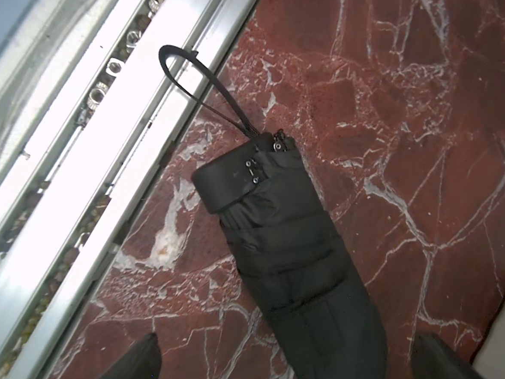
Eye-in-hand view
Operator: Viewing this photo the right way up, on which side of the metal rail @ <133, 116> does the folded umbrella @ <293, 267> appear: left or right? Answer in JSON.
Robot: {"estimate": "right"}
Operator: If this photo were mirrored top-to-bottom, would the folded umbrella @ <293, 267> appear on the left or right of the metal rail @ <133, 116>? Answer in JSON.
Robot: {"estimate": "right"}
